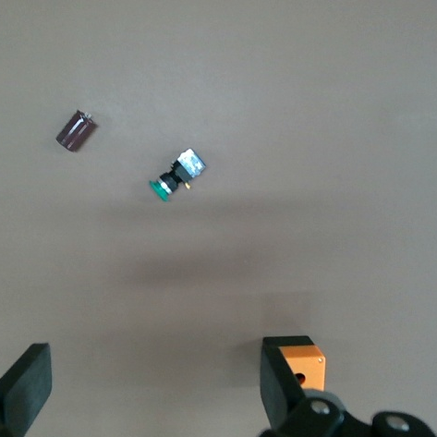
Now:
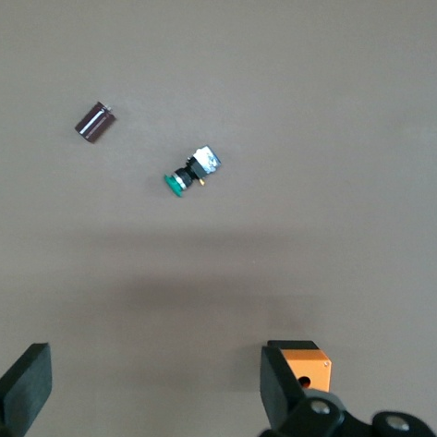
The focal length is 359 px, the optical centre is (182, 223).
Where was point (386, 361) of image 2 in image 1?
[383, 352]
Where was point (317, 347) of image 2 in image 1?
[312, 343]
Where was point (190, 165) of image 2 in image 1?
[175, 170]
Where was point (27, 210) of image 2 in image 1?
[15, 222]
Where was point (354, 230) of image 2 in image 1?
[346, 225]
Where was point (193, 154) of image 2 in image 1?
[177, 158]
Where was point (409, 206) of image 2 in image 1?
[402, 197]
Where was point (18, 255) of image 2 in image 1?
[11, 267]
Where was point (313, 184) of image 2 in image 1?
[302, 180]
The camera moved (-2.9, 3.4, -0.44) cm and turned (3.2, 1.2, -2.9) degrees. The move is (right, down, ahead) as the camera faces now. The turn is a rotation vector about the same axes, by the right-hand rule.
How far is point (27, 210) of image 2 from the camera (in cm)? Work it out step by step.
Same point in image 1: (15, 222)
Lens distortion: small
With the camera's turn undone = (15, 222) rotated by (-3.2, -1.2, 2.9) degrees = (5, 233)
Disparity in y = 233 − 210 = 23 px
Pixels from centre = 233 − 223 = 10 px
Depth = (focal length × move down − pixels from centre × move ahead) / disparity = (359 × 3.4 − 10 × (-0.44)) / 23 = (1220.6 − (-4.4)) / 23 = 1225 / 23 = 53.3 cm
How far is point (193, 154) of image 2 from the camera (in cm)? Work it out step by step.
Same point in image 1: (177, 158)
Lens distortion: small
With the camera's turn undone = (177, 158) rotated by (-3.2, -1.2, 2.9) degrees = (172, 178)
Disparity in y = 178 − 154 = 24 px
Pixels from centre = 178 − 223 = -45 px
Depth = (focal length × move down − pixels from centre × move ahead) / disparity = (359 × 3.4 − (-45) × (-0.44)) / 24 = (1220.6 − 19.8) / 24 = 1200.8 / 24 = 50.0 cm
